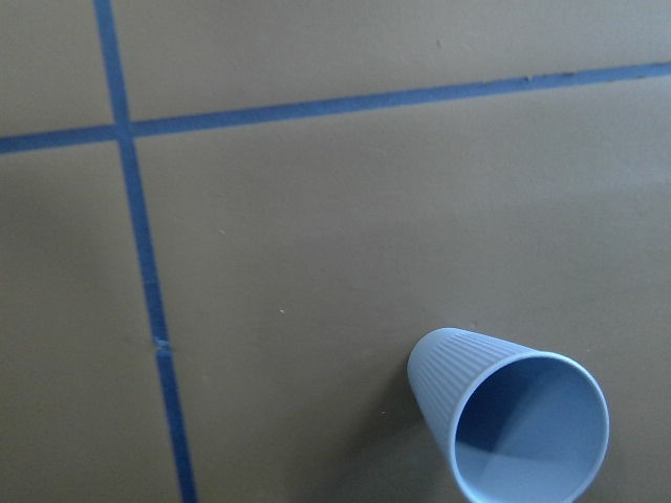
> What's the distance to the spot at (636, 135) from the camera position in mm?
~346 millimetres
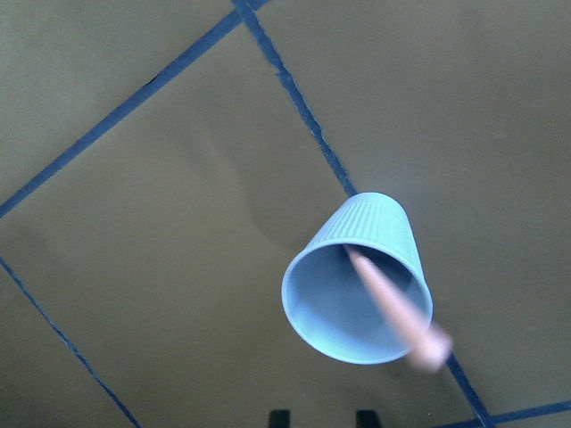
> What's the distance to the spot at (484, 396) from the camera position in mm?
~355 millimetres
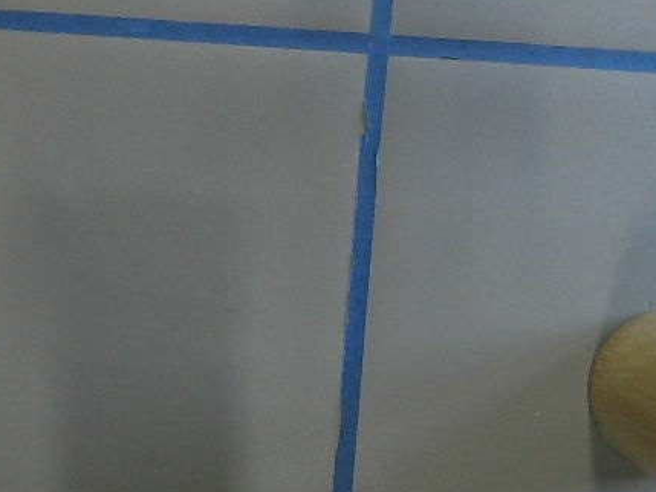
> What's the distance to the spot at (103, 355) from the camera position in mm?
~356 millimetres
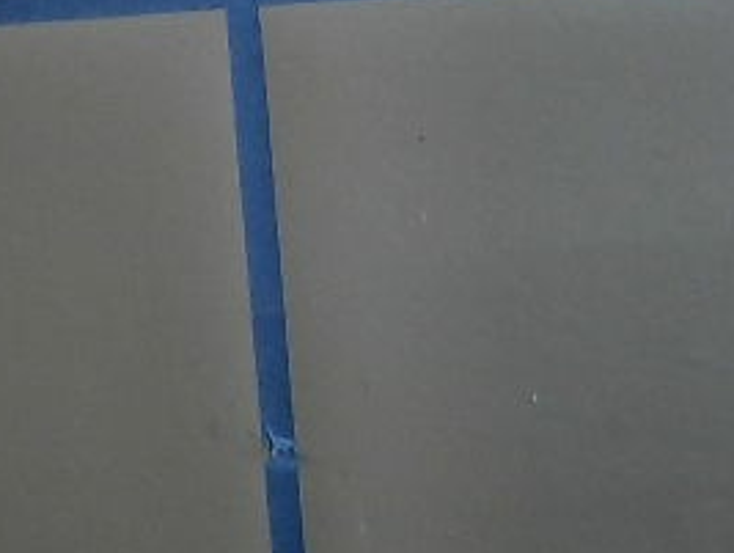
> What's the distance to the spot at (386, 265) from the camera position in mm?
~373 millimetres
